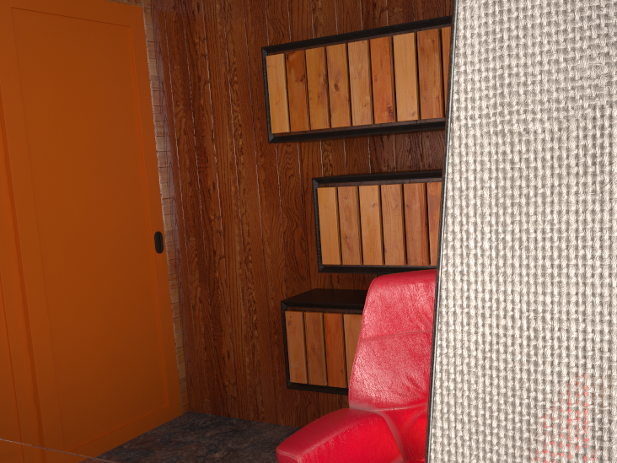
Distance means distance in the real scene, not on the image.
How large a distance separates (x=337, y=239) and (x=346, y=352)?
46 cm

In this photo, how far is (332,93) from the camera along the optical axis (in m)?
2.93

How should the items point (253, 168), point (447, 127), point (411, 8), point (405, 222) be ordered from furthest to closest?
point (253, 168) → point (411, 8) → point (405, 222) → point (447, 127)

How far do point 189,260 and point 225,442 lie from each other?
0.94 meters

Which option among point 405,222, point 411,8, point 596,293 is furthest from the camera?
point 411,8

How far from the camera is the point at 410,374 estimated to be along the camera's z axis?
194 cm

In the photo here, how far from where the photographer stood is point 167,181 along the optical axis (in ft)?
12.6

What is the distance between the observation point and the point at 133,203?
3.64 meters

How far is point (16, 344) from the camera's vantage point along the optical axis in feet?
10.1

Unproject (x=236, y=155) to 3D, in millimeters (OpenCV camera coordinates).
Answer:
(-344, -361, 3589)

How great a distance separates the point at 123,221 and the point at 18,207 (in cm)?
60

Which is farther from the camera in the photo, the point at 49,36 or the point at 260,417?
the point at 260,417

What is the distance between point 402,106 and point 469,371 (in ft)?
8.37

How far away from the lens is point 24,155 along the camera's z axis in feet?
10.2

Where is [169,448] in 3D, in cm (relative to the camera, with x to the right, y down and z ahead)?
(-64, 101, 343)

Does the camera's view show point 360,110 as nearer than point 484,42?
No

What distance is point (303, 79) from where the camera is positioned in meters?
2.99

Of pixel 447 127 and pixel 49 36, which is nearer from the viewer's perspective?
pixel 447 127

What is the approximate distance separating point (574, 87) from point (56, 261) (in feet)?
10.5

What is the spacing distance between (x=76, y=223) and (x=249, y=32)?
3.84ft

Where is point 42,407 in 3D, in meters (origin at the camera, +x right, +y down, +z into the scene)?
(-1.13, 0.75, 3.14)

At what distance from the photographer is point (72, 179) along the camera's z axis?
3.32 metres

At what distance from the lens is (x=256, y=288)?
3620 millimetres
